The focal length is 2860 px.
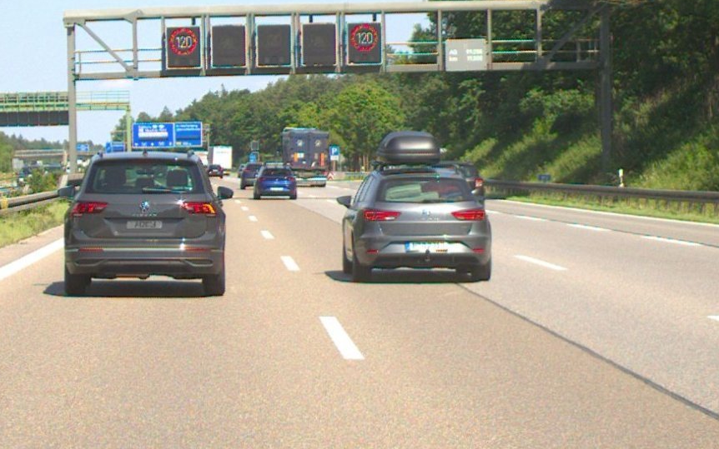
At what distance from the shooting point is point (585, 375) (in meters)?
20.4

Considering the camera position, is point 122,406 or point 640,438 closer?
point 640,438

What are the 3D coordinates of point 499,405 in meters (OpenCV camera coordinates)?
(0.87, 1.13, 18.01)

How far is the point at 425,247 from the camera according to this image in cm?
3394

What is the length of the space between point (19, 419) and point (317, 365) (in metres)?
4.80

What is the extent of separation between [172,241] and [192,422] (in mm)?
13113

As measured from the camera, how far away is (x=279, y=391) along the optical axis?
18.9 meters

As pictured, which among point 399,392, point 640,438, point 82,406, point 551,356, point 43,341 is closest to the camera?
point 640,438

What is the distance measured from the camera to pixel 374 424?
54.3 feet

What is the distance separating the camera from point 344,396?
1857 centimetres

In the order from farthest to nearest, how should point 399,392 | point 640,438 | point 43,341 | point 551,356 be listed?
point 43,341 > point 551,356 > point 399,392 > point 640,438

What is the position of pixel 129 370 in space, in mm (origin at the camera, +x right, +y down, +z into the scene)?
(-1674, 1057, 20779)

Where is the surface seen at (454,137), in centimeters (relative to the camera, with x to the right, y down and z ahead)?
(114, -105, 3458)

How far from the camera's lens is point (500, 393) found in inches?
746

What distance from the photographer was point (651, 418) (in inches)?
670

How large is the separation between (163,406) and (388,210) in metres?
16.6

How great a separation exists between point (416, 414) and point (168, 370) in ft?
13.0

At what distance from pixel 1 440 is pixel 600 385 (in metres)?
5.32

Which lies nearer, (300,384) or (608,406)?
(608,406)

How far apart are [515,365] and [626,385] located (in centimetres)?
186

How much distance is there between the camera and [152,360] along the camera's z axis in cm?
2177

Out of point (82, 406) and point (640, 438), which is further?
point (82, 406)

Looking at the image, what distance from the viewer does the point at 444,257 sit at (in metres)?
33.9
